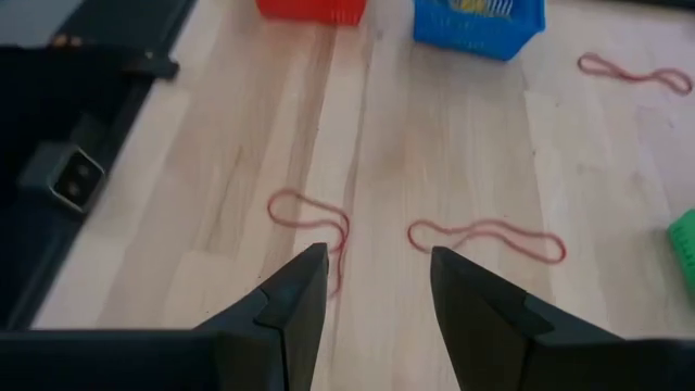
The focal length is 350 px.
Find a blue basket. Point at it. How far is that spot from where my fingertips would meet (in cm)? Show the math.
Where the fingertips would meet: pixel (384, 258), depth ~ 10.9 cm
Blue basket: pixel (454, 28), depth ~ 41.1 cm
Ahead = object depth - fingertip depth = 41.1 - 10.9 = 30.2 cm
Right of the fingertips ~ 11.2 cm
Down from the fingertips ~ -21.6 cm
Total distance = sqrt(ahead**2 + right**2 + down**2) = sqrt(30.2**2 + 11.2**2 + (-21.6)**2) = 38.8 cm
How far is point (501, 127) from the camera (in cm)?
39.3
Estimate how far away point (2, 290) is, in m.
0.28
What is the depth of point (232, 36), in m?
0.42
